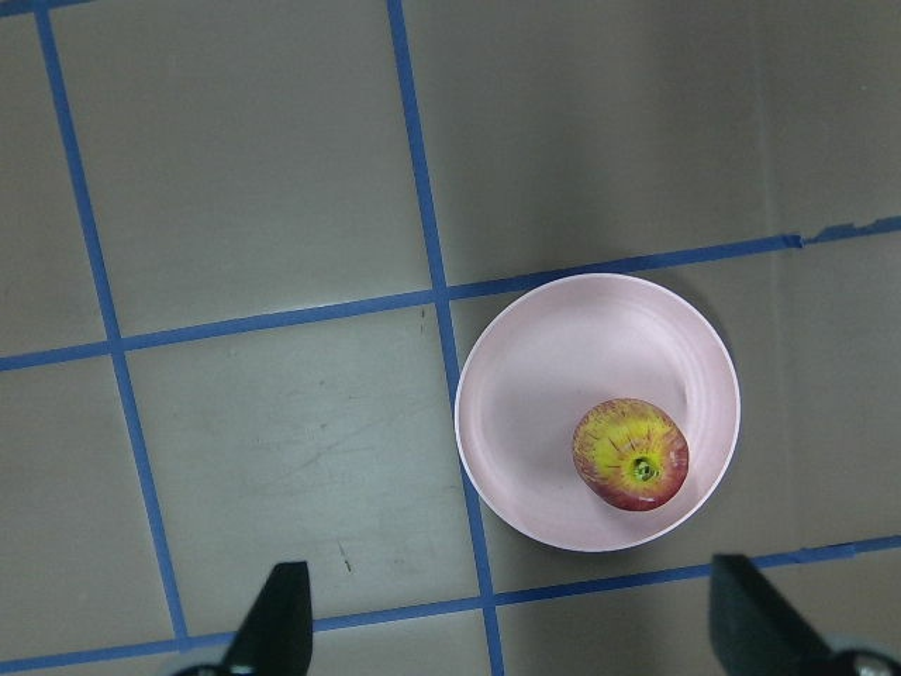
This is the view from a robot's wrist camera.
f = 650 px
**Which side edge of the image, right or left, would the apple at (629,449) reach if pushed sideways along the longest route out?
Options: left | right**
left

**Cropping away the half of the image without the apple at (629,449), which half would be kept, left or right?
Options: left | right**
right

